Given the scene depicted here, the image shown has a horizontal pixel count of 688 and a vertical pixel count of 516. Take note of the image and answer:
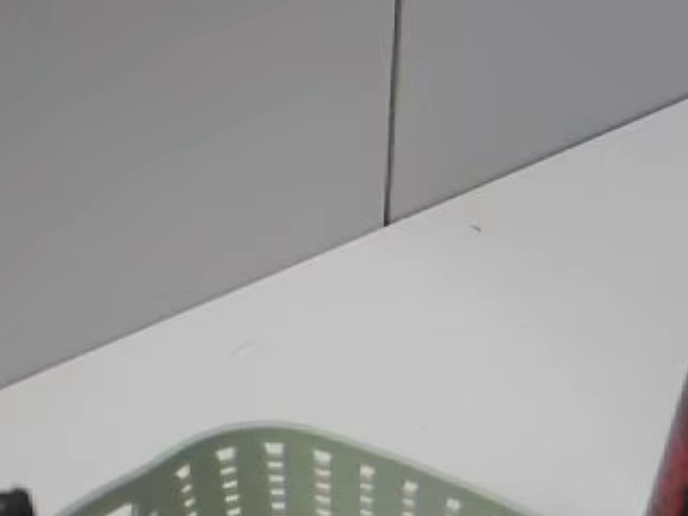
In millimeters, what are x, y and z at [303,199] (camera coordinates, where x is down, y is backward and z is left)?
(-24, -436, 17)

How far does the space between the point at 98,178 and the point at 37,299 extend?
1.99 inches

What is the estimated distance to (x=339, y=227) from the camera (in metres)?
0.459

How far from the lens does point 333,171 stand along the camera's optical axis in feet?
1.435

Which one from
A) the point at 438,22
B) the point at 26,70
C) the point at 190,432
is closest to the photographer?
the point at 26,70

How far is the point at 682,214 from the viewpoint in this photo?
48.8cm

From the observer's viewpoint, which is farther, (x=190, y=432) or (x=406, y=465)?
(x=190, y=432)

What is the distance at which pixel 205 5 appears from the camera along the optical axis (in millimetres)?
358

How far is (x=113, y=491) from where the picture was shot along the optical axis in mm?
239

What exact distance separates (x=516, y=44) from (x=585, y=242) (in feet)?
0.301

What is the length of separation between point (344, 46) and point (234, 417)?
14.5 cm

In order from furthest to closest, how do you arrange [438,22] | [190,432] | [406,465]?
[438,22] → [190,432] → [406,465]

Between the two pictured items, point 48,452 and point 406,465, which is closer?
point 406,465

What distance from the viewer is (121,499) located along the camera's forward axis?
242mm

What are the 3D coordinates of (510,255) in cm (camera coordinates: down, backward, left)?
(-0.1, -46.1, -7.2)

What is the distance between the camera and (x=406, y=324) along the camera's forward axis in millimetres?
424

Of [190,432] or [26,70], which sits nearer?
[26,70]

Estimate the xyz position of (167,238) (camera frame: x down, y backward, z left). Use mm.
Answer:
(-7, -402, 67)

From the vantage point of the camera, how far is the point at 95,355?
1.337ft

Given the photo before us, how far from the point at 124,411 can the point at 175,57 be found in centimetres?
12.8

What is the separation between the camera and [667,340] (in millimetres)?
420

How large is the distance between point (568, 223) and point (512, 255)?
0.037m

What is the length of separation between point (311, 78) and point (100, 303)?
4.59 inches
